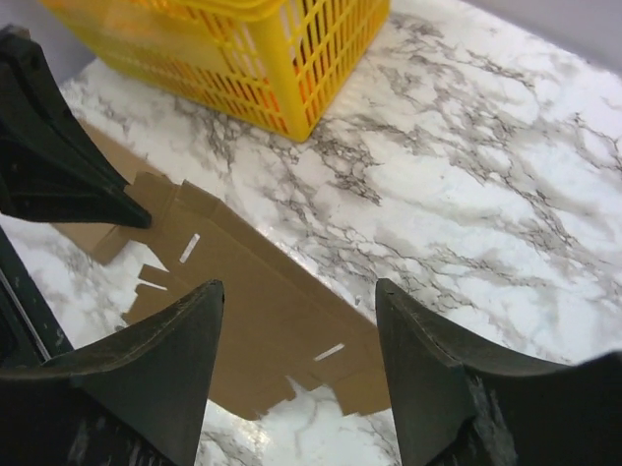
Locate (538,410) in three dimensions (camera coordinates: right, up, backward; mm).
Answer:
(27, -21, -45)

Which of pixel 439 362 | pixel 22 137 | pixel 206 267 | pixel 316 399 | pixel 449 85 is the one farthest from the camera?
pixel 449 85

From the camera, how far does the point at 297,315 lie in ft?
0.845

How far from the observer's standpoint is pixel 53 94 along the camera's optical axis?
22.2 cm

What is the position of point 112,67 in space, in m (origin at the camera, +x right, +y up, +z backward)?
(-0.315, 0.263, -0.611)

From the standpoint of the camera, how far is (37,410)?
0.166 ft

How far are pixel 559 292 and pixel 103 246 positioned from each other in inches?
20.28

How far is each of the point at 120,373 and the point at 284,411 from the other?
35.1cm

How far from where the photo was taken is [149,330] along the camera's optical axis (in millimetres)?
93

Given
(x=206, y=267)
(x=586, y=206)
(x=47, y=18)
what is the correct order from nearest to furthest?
(x=206, y=267)
(x=586, y=206)
(x=47, y=18)

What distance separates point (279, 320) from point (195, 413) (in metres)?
0.156

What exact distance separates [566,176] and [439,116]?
0.163 m

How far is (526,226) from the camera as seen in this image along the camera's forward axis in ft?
1.369

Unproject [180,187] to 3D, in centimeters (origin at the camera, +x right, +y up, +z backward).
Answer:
(-8.2, 2.9, -24.4)

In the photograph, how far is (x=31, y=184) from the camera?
235 millimetres

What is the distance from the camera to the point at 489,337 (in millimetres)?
380

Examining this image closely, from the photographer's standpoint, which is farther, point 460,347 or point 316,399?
point 316,399

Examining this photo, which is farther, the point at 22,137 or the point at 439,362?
the point at 22,137

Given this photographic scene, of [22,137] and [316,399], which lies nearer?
[22,137]

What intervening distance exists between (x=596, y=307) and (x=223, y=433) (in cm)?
39.3

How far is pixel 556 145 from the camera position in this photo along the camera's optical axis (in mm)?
449

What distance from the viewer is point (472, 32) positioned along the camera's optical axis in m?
0.536

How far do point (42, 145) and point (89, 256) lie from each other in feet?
1.088
